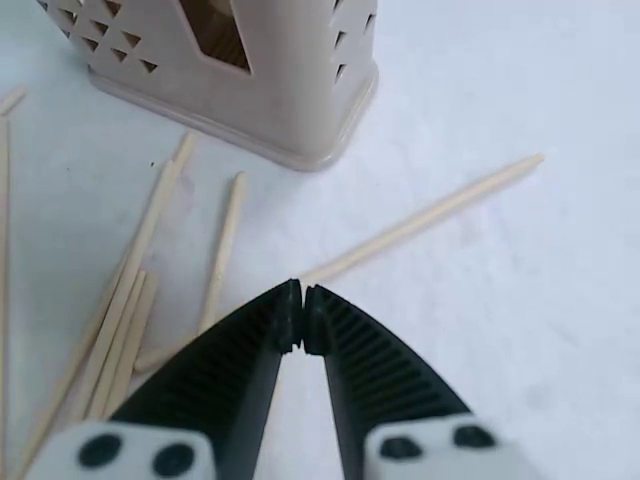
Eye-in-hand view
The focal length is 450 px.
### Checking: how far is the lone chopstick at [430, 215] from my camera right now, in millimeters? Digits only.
202

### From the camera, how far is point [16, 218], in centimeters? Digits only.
21.6

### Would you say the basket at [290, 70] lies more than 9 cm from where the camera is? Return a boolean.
True

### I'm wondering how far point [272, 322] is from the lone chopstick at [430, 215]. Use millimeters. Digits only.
110

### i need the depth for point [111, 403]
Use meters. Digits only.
0.182

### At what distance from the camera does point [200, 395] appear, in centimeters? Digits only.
9.0

